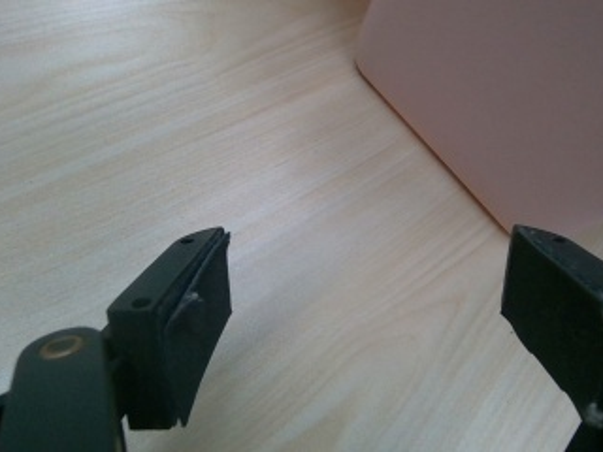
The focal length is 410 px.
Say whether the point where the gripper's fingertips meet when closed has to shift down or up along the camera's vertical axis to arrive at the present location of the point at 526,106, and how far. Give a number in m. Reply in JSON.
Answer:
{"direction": "up", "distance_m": 0.057}

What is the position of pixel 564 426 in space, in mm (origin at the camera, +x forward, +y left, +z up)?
(170, -115, -88)

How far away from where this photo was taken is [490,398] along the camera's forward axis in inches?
6.55

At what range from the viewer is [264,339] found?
0.500 ft

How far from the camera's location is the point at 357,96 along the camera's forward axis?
0.22m

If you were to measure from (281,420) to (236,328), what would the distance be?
0.04 metres

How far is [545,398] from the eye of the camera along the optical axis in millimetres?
173

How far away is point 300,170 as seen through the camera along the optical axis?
18.8cm

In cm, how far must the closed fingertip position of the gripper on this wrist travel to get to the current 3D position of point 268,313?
5.9

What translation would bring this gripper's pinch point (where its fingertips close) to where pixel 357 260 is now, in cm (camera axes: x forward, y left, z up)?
(6.4, -0.7, -0.8)

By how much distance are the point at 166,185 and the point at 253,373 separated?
8.1 cm

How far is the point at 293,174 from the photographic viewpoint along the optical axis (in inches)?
7.35

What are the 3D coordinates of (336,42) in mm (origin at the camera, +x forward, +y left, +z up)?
(232, -20, 105)

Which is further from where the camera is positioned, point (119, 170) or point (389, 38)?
point (389, 38)

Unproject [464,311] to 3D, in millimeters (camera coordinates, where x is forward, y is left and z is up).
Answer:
(180, -74, -39)

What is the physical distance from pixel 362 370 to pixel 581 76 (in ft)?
0.45

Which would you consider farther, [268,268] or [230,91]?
[230,91]

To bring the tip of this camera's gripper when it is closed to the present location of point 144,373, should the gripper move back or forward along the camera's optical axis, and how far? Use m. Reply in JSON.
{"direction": "back", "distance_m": 0.044}

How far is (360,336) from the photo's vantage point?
0.534ft

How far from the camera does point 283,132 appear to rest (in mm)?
195

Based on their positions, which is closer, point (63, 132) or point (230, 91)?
point (63, 132)

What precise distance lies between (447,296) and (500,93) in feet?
0.30

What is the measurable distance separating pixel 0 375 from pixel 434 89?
20.2cm

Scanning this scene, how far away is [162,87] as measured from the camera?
188mm

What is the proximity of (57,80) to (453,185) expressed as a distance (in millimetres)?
189
